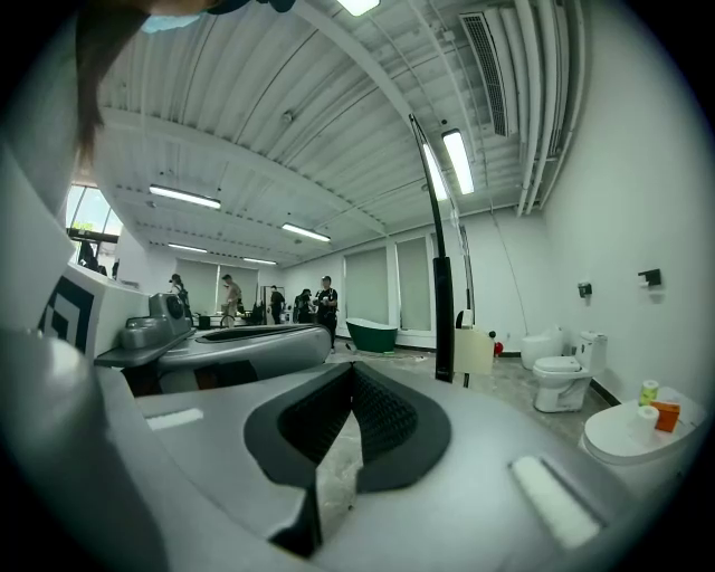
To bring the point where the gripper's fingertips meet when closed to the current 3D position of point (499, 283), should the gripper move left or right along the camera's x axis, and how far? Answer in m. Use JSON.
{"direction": "right", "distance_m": 2.381}

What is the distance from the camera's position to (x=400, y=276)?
3.68 meters

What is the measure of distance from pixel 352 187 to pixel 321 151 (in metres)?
0.78

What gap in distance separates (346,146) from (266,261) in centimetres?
432.5

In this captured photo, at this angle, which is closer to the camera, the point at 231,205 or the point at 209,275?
the point at 231,205

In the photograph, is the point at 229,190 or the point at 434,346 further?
the point at 434,346

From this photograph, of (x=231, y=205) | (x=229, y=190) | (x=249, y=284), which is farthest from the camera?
(x=249, y=284)

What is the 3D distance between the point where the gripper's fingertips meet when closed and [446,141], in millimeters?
1902

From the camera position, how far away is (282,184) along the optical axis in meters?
2.15

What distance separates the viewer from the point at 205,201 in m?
1.82

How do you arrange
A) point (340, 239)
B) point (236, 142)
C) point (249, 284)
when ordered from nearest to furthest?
point (236, 142)
point (340, 239)
point (249, 284)

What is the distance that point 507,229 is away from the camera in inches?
86.90

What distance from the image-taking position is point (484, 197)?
227.4cm

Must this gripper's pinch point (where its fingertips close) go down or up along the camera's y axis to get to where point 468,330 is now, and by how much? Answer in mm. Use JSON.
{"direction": "down", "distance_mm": 51}

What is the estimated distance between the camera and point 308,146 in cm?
155.5

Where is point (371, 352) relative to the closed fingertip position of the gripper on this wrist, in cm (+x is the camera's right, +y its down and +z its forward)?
(33.8, 132.5, 301.3)

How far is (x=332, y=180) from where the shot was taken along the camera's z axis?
216.1 centimetres

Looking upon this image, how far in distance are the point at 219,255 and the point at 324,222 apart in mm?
3785

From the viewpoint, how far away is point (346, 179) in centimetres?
215.2

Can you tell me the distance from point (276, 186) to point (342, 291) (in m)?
3.04

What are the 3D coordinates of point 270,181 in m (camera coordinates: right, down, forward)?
(-1.182, -1.417, 2.052)

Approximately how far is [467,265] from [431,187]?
2.92 m

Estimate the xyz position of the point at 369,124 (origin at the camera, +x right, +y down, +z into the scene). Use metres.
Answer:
(0.145, -1.532, 1.294)

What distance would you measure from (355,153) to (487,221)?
248.9cm

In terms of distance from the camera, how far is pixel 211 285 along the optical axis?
448.6cm

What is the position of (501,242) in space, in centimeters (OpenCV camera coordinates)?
(246.6, -64.7, 228.2)

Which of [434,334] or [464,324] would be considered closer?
[464,324]
